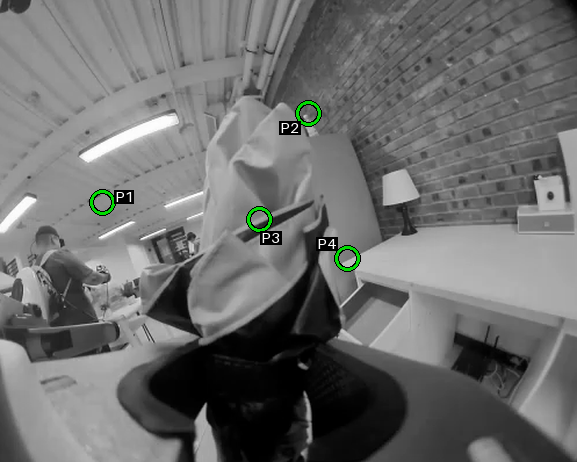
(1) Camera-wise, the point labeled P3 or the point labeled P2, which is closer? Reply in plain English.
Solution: Between the point labeled P3 and the point labeled P2, the lens is nearest to the point labeled P3.
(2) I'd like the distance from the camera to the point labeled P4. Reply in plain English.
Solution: The point labeled P4 lies at roughly 110.1 centimetres from the camera.
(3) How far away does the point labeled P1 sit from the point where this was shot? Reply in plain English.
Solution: The point labeled P1 sits 244.0 centimetres from the camera.
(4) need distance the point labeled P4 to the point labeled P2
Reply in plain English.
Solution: Going straight from the point labeled P4 to the point labeled P2 covers 138.4 centimetres.
